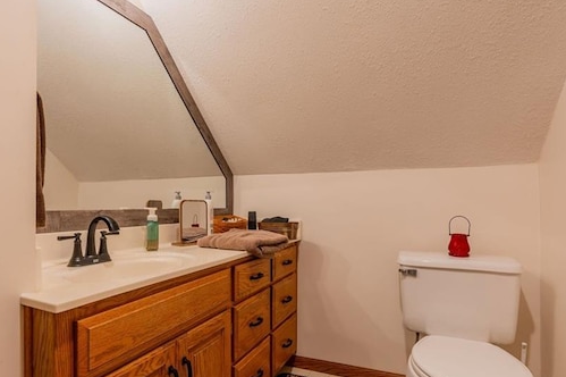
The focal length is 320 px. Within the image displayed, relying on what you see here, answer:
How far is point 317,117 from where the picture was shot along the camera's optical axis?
1729mm

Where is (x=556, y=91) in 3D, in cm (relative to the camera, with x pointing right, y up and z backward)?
(112, 39, -145)

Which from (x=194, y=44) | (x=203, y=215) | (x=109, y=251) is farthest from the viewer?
(x=203, y=215)

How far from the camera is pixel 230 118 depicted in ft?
6.00

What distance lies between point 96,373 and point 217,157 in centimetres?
148

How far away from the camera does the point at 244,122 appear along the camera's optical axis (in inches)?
71.9

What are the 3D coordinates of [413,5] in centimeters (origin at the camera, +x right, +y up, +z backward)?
(48, 68, -129)

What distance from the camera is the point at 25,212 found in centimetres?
72

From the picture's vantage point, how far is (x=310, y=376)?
1852mm

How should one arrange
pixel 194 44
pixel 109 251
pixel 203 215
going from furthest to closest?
pixel 203 215 > pixel 194 44 > pixel 109 251

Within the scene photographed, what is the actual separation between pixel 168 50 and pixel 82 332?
1403 millimetres

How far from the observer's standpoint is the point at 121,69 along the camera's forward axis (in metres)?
1.50

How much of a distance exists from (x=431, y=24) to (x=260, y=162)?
112 centimetres

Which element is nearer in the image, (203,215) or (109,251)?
(109,251)

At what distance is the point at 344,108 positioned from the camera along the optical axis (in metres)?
1.66

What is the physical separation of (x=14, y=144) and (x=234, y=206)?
5.04 feet

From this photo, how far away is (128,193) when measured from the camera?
1.49m

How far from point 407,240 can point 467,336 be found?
53cm

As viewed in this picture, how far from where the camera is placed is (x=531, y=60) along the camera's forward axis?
1376 millimetres

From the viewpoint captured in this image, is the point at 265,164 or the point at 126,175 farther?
the point at 265,164

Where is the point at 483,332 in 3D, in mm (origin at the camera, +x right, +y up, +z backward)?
(885, -642, -1467)

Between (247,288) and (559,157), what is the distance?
56.3 inches
